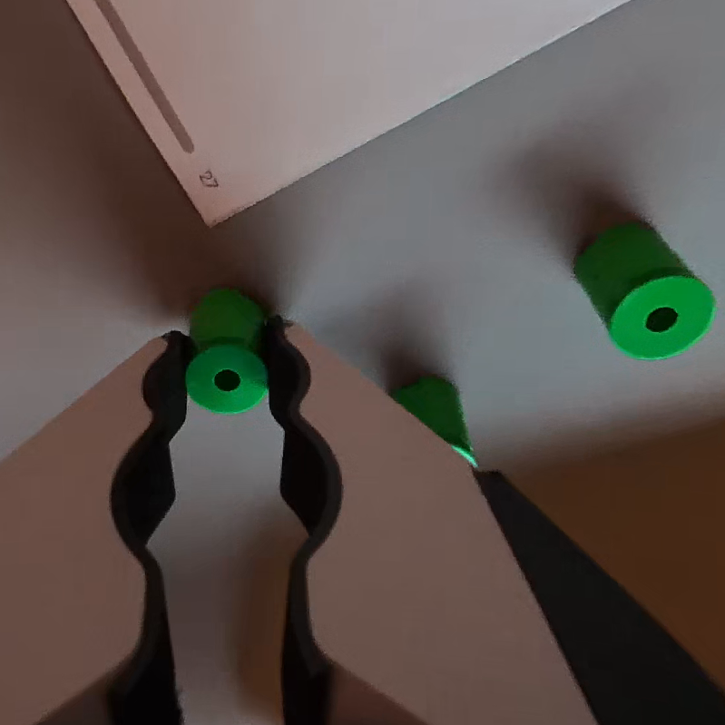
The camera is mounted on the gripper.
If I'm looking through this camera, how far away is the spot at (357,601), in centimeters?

about 7.8 centimeters

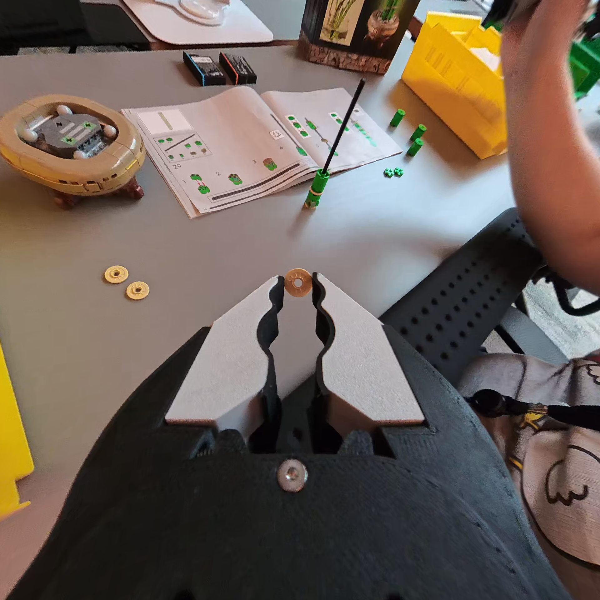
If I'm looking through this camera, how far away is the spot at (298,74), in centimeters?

about 45.4 centimeters

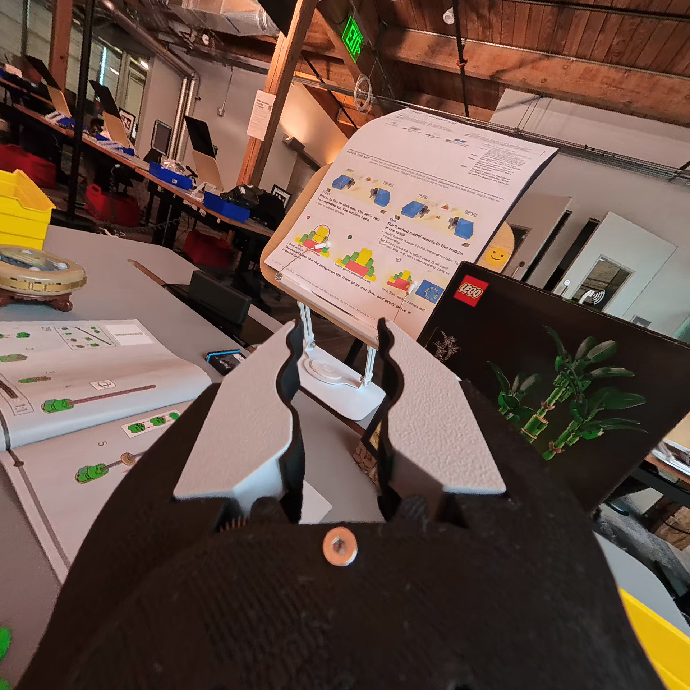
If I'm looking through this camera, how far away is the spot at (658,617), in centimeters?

about 19.0 centimeters

